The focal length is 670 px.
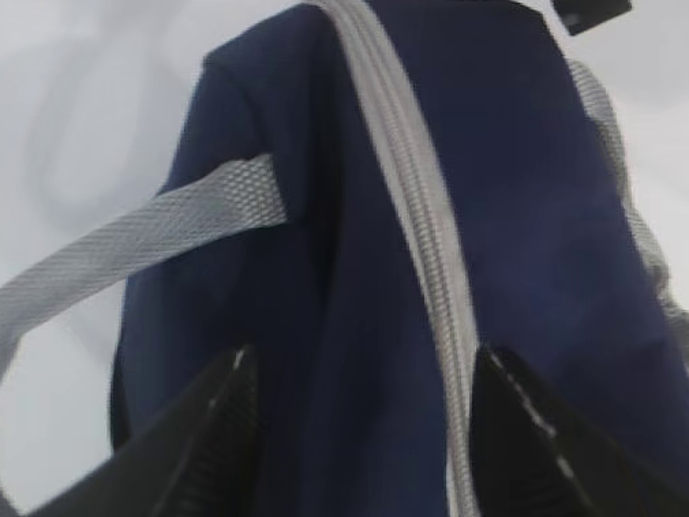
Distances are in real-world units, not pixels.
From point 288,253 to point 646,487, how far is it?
95mm

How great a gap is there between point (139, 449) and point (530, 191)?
0.118 m

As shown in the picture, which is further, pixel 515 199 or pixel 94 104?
pixel 94 104

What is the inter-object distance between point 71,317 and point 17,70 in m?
0.151

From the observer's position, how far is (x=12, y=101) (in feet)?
1.268

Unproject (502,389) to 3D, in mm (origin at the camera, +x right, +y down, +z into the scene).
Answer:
(23, 19, 101)

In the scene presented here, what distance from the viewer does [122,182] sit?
38.3 cm

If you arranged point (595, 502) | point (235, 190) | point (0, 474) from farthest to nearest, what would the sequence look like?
point (0, 474)
point (235, 190)
point (595, 502)

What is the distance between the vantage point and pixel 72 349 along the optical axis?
35.9 cm

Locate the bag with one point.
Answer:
(355,325)

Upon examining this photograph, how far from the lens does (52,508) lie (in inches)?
2.86

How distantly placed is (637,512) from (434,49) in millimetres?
128

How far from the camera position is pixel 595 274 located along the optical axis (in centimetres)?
17.3

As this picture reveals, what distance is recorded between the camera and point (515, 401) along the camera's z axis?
0.316 ft

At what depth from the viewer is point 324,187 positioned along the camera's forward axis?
15.5cm

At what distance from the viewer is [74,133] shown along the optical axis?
387 millimetres

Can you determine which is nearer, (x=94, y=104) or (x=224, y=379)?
(x=224, y=379)

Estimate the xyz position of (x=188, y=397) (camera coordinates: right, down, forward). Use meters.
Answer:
(-0.022, 0.020, 0.097)
